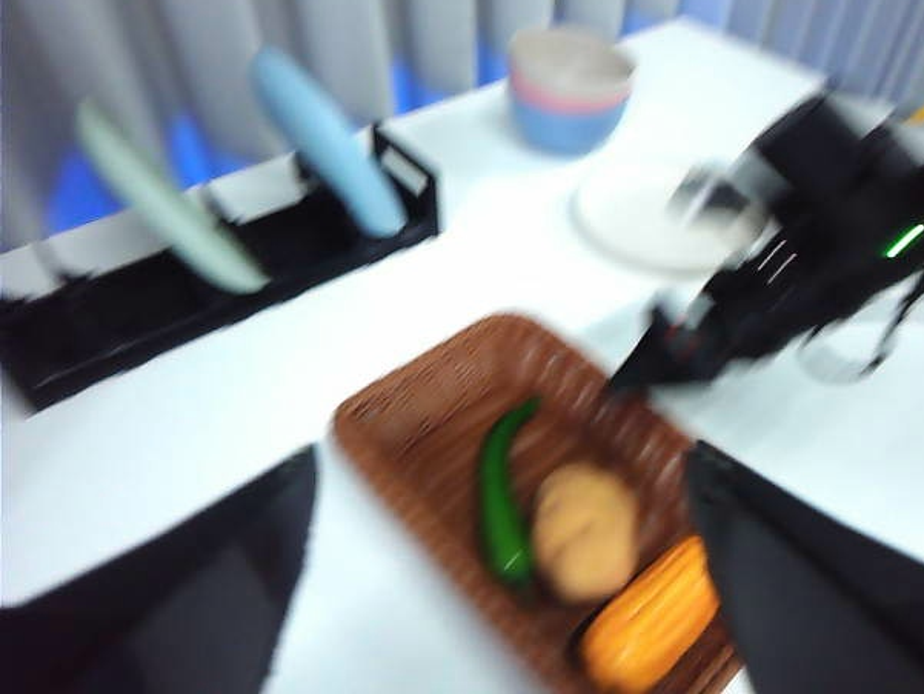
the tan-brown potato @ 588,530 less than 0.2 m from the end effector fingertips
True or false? False.
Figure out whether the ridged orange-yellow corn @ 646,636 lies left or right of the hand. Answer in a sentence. Aligning the TCP with the ridged orange-yellow corn @ 646,636 requires a shift to the right.
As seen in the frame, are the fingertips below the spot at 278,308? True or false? True.
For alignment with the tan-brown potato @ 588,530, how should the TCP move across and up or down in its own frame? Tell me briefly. Shift 0.054 m to the right and 0.206 m down.
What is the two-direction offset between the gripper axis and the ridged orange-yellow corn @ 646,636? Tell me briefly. Go 0.082 m to the right and 0.238 m down.
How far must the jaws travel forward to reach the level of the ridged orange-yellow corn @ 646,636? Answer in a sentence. The remaining forward travel before the fingers are even with the ridged orange-yellow corn @ 646,636 is 0.201 m.
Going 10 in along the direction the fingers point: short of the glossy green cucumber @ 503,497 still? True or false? True.
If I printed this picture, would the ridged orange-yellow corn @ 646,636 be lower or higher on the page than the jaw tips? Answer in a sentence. The ridged orange-yellow corn @ 646,636 is lower in the picture.
